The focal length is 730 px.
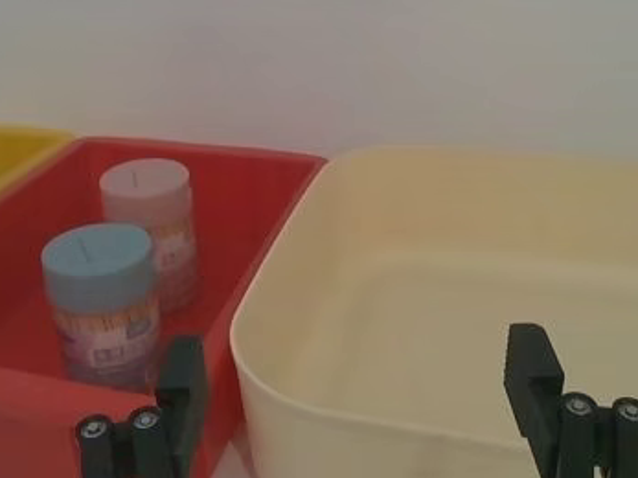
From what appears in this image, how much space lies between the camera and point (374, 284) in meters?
0.458

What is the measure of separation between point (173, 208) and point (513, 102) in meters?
0.248

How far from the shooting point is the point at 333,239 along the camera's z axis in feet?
1.478

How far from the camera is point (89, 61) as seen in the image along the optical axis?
0.555m

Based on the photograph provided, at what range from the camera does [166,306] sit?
42.4 cm

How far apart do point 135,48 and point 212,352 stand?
1.064 ft

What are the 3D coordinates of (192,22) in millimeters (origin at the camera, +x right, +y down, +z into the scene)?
(-93, -158, 521)

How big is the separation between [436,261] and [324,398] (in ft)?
0.479

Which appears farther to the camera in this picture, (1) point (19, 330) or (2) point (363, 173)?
(2) point (363, 173)

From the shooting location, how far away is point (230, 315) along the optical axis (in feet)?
1.021

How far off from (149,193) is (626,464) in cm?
30.2

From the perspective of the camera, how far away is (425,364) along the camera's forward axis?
39.2 centimetres

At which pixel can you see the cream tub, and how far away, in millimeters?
(616, 300), 442 millimeters

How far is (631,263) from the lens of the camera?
1.512 ft

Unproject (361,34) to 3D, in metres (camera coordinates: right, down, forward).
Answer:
(0.029, -0.143, 0.497)

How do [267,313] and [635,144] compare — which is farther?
[635,144]

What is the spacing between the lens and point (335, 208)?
446mm

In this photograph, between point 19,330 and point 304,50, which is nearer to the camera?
point 19,330
